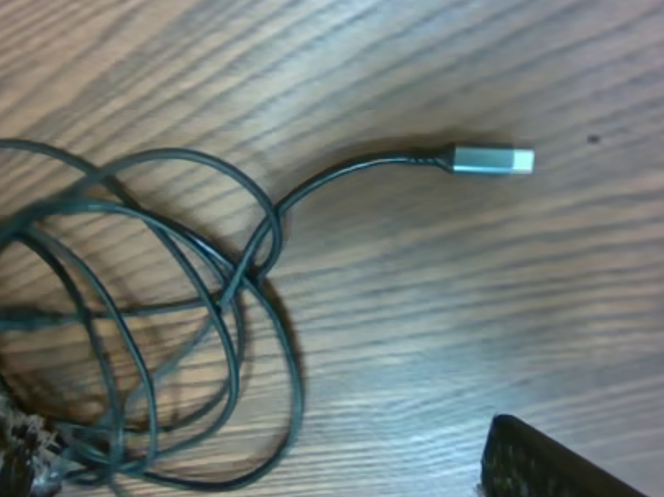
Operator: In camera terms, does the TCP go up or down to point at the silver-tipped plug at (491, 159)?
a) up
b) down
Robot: a
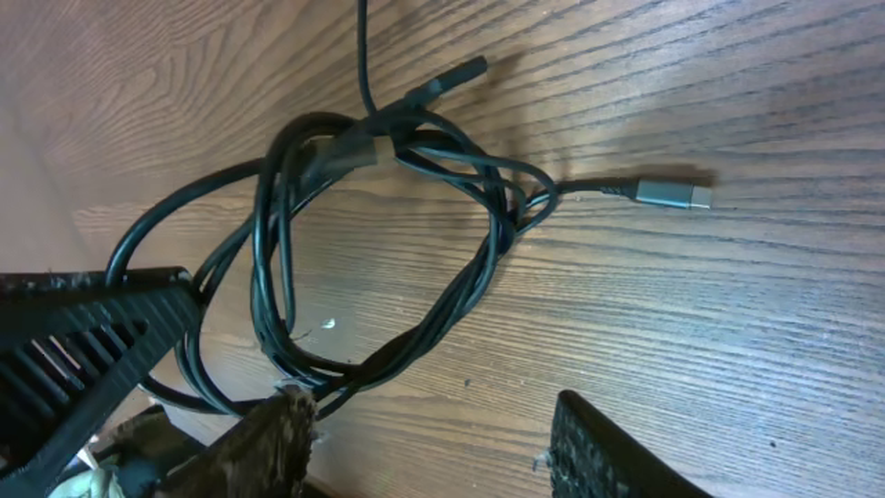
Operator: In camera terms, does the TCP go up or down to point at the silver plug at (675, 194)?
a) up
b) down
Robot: a
